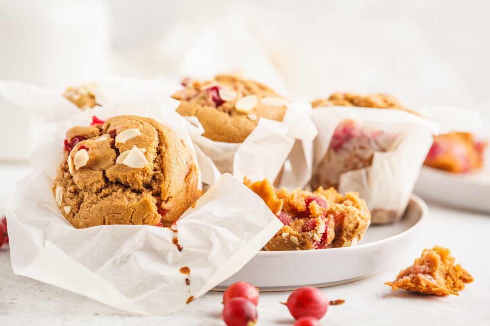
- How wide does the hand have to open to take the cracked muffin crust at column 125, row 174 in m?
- About 0.070 metres.
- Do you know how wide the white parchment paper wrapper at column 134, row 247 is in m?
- About 0.122 metres.
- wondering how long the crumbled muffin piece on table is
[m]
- About 0.043 metres.
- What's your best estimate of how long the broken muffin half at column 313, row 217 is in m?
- About 0.068 metres.
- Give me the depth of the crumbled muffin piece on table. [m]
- About 0.411 metres.
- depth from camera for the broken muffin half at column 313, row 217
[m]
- About 0.414 metres.
